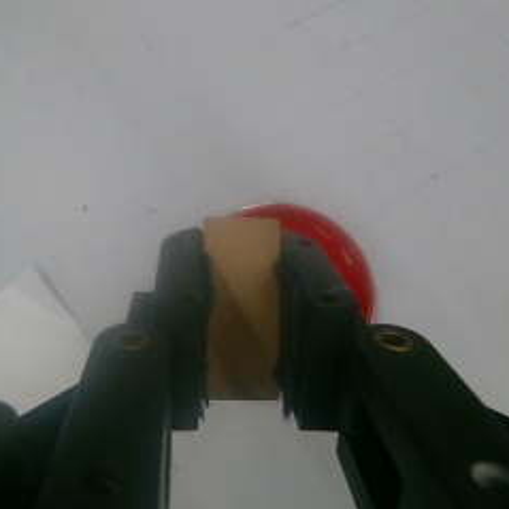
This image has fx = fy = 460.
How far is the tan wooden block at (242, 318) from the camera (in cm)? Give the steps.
Real size ≈ 3.7 cm
Opposite edges: (242, 218), (242, 399)
Size in pixels = 399 − 218 = 181 px
Depth = focal length × real size ÷ size in pixels = 460 × 3.7 ÷ 181 = 9.4 cm
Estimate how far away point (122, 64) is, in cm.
25.0
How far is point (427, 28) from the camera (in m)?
0.272
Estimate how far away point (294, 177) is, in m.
0.229
